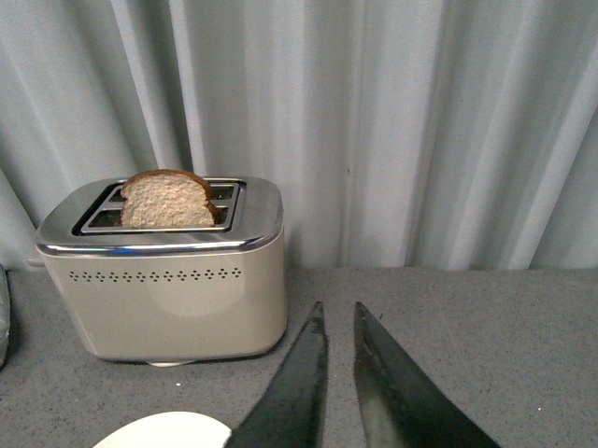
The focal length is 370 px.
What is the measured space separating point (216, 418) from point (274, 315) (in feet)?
0.408

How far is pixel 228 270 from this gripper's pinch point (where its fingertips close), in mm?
281

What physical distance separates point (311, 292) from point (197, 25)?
1.285ft

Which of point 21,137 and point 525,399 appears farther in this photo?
point 21,137

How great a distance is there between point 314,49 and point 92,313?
0.393 metres

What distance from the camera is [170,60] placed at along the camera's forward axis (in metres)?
0.487

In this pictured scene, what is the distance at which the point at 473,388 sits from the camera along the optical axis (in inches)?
16.50

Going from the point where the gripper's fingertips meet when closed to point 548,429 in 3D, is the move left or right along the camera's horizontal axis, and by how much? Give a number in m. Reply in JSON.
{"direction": "right", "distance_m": 0.248}

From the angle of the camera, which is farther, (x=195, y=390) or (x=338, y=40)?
(x=338, y=40)

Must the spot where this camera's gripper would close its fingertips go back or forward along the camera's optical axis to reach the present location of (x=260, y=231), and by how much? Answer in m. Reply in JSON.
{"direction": "forward", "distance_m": 0.272}

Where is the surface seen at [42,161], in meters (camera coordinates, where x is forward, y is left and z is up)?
(0.538, 0.375, 0.099)

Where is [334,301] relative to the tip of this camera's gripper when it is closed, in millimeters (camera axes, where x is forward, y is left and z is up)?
(448, -44, -86)

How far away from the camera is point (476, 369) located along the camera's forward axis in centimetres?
44.2

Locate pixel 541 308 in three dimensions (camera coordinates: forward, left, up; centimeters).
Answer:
(52.9, -34.7, -11.5)

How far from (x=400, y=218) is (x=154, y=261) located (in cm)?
36.1

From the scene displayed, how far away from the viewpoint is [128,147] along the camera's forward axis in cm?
52.2

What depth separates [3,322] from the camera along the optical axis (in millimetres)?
458

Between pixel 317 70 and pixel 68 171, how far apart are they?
37.0 centimetres

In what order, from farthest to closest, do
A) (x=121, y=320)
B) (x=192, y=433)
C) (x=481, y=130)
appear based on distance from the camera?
(x=481, y=130)
(x=121, y=320)
(x=192, y=433)

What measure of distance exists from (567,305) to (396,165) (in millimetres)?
322

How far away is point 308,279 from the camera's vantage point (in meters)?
0.595

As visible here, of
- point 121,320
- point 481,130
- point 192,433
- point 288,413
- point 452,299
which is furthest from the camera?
point 452,299

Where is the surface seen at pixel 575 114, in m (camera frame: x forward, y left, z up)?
(0.481, -0.360, 0.149)

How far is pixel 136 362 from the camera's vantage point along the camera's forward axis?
0.457m

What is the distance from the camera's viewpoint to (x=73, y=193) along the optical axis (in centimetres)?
44.1

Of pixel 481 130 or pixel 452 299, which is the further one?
pixel 452 299

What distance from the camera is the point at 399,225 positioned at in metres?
0.572
